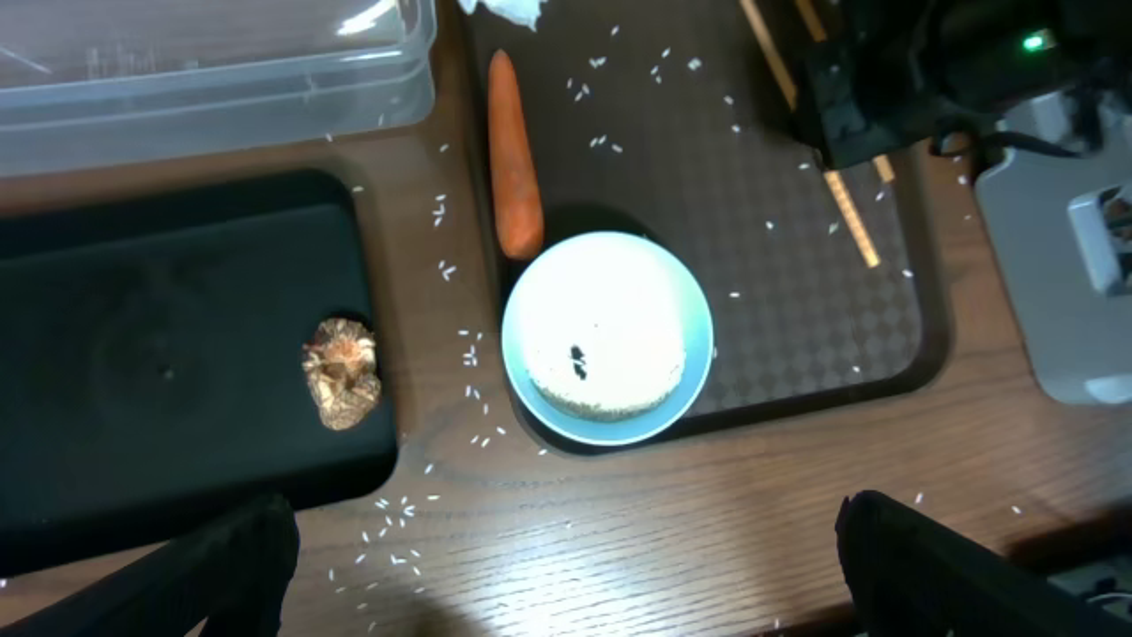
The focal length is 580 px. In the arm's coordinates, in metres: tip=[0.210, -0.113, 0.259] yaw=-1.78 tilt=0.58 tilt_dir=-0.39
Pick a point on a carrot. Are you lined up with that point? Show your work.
Carrot: pixel (513, 165)
Going straight down, the gripper lands at: (516, 419)
Error right in the image ≈ -0.006 m
Error up in the image ≈ 0.153 m
Image right, in the arm's axes = (cos(yaw), sin(yaw)) = (cos(-1.78), sin(-1.78)) = (-0.208, -0.978)
Image up, in the arm's axes = (-sin(yaw), cos(yaw)) = (0.978, -0.208)
Move = error right · image right + error up · image up = -0.006 · (-0.208, -0.978) + 0.153 · (0.978, -0.208) = (0.151, -0.026) m
Goal = tip + move = (0.210, -0.113) + (0.151, -0.026) = (0.361, -0.139) m
Length of the move = √(0.151² + (-0.026)²) = 0.153 m
Lined up (within 0.02 m)? 0.153 ≥ 0.02, so no
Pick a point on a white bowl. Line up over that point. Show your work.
White bowl: pixel (598, 248)
Going straight down, the gripper lands at: (516, 419)
Error right in the image ≈ 0.044 m
Error up in the image ≈ 0.099 m
Image right, in the arm's axes = (cos(yaw), sin(yaw)) = (cos(-1.78), sin(-1.78)) = (-0.208, -0.978)
Image up, in the arm's axes = (-sin(yaw), cos(yaw)) = (0.978, -0.208)
Move = error right · image right + error up · image up = 0.044 · (-0.208, -0.978) + 0.099 · (0.978, -0.208) = (0.088, -0.064) m
Goal = tip + move = (0.210, -0.113) + (0.088, -0.064) = (0.298, -0.177) m
Length of the move = √(0.088² + (-0.064)²) = 0.109 m
Lined up already (within 0.02 m)? 0.109 ≥ 0.02, so no
